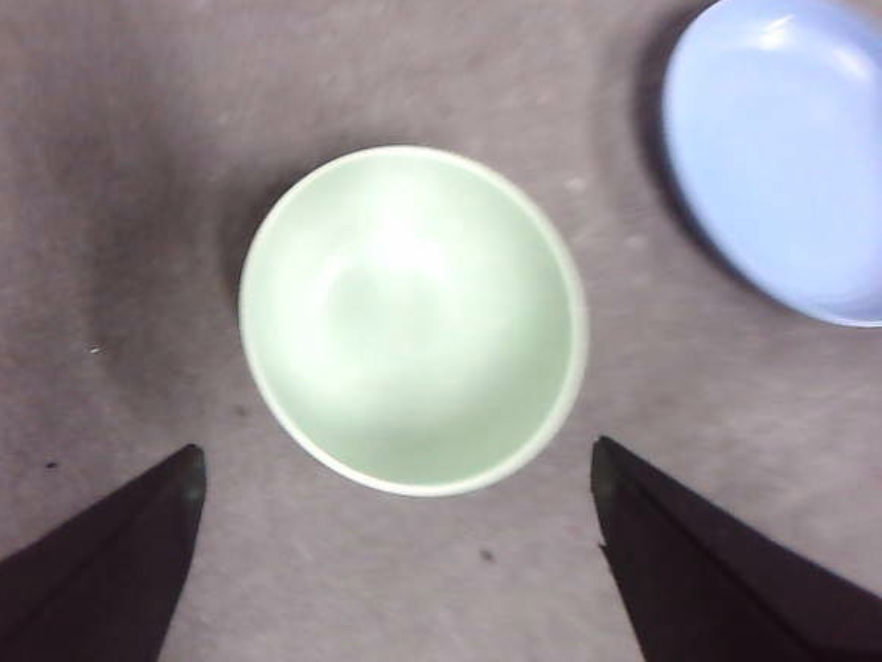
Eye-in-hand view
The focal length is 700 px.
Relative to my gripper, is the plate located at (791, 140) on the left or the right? right
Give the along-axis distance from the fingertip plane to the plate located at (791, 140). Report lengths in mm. 303
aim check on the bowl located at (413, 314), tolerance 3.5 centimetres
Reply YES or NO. NO
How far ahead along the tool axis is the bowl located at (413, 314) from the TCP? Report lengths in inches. 7.6
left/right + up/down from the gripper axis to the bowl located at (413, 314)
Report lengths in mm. 5 to the right and 51 down
